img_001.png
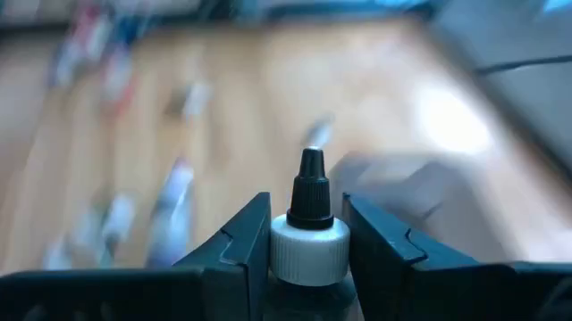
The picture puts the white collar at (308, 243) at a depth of 85 mm.
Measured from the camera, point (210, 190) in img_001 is 336 mm away.
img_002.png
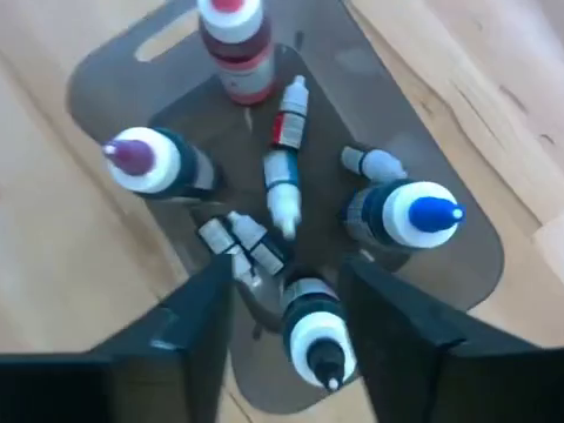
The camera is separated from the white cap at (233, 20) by 160 mm.
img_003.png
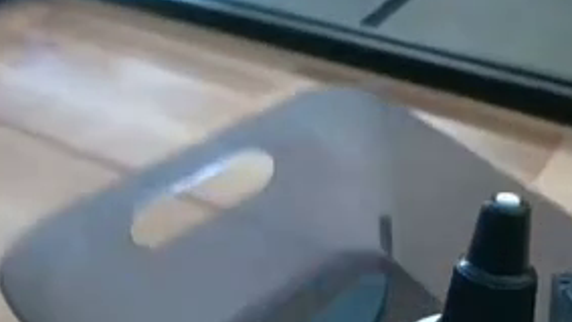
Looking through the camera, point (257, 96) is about 410 mm away.
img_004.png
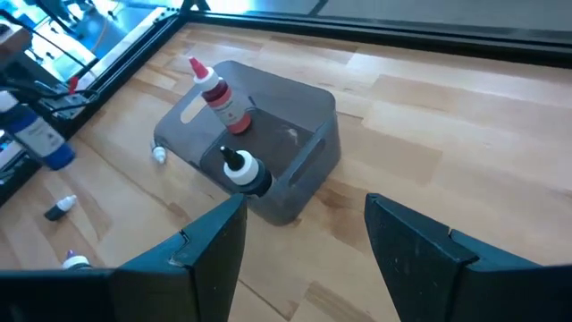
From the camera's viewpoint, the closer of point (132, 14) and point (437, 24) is point (437, 24).
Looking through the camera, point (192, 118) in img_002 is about 258 mm away.
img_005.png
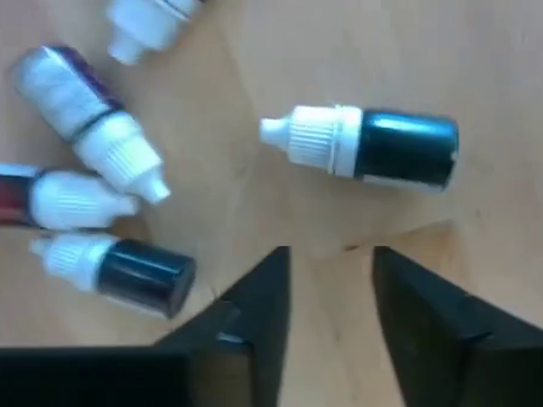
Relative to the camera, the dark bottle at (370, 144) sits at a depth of 91 mm.
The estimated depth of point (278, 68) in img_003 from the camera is 435 mm.
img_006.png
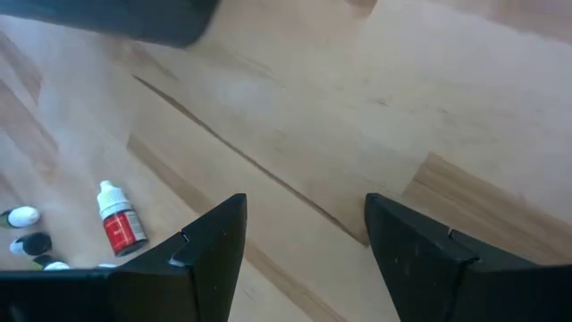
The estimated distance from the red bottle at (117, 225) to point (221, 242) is 132 mm.
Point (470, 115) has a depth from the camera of 94 mm.
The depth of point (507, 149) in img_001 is 411 mm.
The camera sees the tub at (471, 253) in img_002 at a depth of 258 mm.
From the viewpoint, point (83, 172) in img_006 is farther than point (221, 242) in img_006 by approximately 145 mm.
